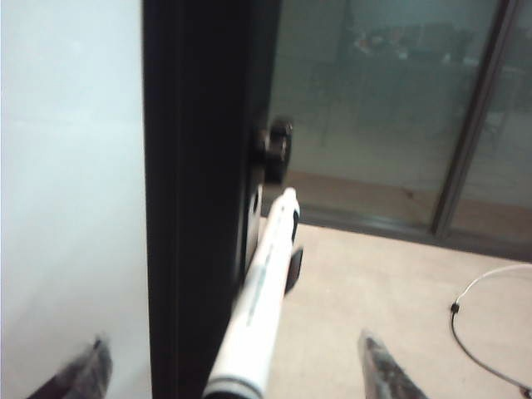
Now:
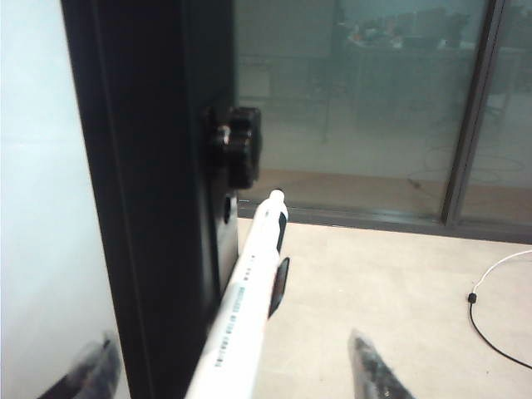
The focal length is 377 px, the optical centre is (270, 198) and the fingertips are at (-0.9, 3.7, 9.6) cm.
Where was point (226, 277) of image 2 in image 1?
[248, 260]
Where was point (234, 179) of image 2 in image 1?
[268, 177]
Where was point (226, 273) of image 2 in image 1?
[249, 257]
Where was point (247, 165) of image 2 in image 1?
[281, 167]
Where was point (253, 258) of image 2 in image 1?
[271, 246]
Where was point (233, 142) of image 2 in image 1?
[272, 149]
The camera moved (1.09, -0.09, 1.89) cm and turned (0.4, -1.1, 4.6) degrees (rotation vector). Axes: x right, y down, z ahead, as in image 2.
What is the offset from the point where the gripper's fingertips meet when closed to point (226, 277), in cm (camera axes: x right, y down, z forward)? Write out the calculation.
Match in image 1: (248, 260)
Lens distortion: small
Corrected for the turn = (248, 260) rotated by (-0.4, 1.1, -4.6) degrees = (260, 264)
Shift in x = 260 − 226 = 34 px
Pixels from centre = 260 − 270 = -10 px
Depth = (focal length × move right − pixels from centre × move ahead) ÷ shift = (377 × 1.09 − (-10) × 1.89) ÷ 34 = (410.93 − (-18.9)) ÷ 34 = 429.83 ÷ 34 = 12.6 cm
Right of the camera = (x − centre x) × depth ÷ focal length = (226 − 270) × 12.6 ÷ 377 = -1.5 cm
Down from the camera = (y − centre y) × depth ÷ focal length = (277 − 198) × 12.6 ÷ 377 = 2.6 cm
From the fingertips = (right, down, depth) − fingertips = (-1.5, 2.6, 12.6) − (-0.9, 3.7, 9.6) = (-0.6, -1.1, 3.0) cm
Would the fingertips close on that exact spot? no
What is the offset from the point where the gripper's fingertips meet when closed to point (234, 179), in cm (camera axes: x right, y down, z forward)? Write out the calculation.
Match in image 1: (268, 177)
Lens distortion: small
Corrected for the turn = (268, 177) rotated by (-0.4, 1.1, -4.6) degrees = (274, 180)
Shift in x = 274 − 234 = 40 px
Pixels from centre = 274 − 270 = 4 px
Depth = (focal length × move right − pixels from centre × move ahead) ÷ shift = (377 × 1.09 − 4 × 1.89) ÷ 40 = (410.93 − 7.56) ÷ 40 = 403.37 ÷ 40 = 10.1 cm
Right of the camera = (x − centre x) × depth ÷ focal length = (234 − 270) × 10.1 ÷ 377 = -1.0 cm
Down from the camera = (y − centre y) × depth ÷ focal length = (179 − 198) × 10.1 ÷ 377 = -0.5 cm
From the fingertips = (right, down, depth) − fingertips = (-1.0, -0.5, 10.1) − (-0.9, 3.7, 9.6) = (-0.1, -4.2, 0.5) cm
Would the fingertips close on that exact spot? no
